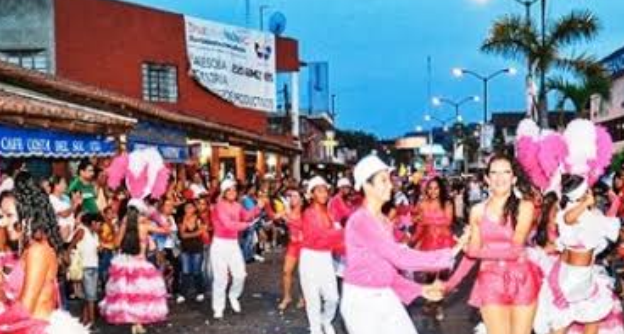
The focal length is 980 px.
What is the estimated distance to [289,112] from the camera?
54555mm

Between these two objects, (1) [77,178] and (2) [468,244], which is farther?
(1) [77,178]

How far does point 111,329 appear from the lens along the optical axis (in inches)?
477

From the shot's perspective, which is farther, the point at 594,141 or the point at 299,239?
the point at 299,239

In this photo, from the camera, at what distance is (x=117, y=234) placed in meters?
12.6

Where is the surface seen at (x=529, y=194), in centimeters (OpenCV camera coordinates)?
(168, 21, 746)

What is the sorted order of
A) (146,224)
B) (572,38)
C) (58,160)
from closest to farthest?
1. (146,224)
2. (58,160)
3. (572,38)

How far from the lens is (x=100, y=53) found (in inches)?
1156

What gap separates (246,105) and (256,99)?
1.02 m

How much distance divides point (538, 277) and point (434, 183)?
6.80m

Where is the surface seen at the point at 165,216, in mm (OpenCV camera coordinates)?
(-2086, 708, 14030)

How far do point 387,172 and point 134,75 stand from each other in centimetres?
2540

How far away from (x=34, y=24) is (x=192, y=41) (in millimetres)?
6841

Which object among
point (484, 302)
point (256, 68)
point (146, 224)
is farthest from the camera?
point (256, 68)

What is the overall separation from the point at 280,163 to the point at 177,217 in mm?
30361

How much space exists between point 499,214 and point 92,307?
23.2 ft

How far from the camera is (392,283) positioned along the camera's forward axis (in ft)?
20.2

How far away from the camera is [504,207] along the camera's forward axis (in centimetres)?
631

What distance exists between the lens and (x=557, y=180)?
7.87 m

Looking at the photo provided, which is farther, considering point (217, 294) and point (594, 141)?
point (217, 294)

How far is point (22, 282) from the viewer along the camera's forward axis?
4.95 m

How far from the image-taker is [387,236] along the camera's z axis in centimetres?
609

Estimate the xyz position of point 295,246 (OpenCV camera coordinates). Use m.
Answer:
(-0.23, 1.13, 13.86)
